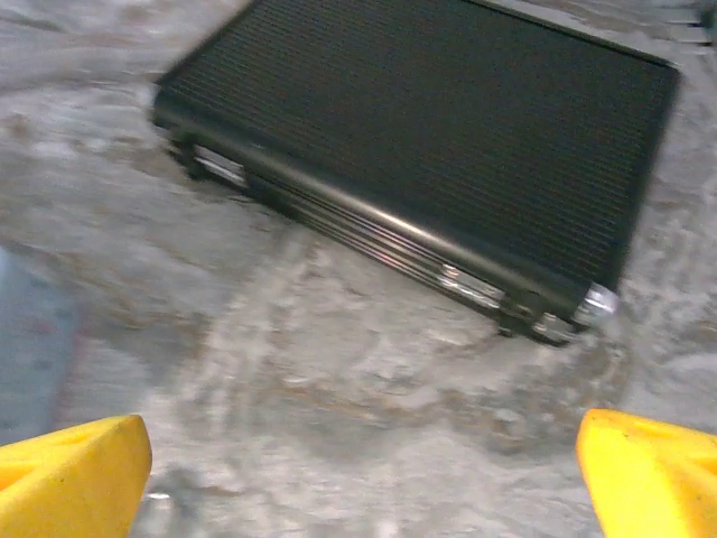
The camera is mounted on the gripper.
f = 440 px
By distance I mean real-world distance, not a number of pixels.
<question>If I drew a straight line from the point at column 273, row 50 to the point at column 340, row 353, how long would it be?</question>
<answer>20.0 cm</answer>
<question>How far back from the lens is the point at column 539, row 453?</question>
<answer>23.5 cm</answer>
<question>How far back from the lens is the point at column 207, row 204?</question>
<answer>30.8 cm</answer>
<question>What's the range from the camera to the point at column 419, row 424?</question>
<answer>24.1 cm</answer>
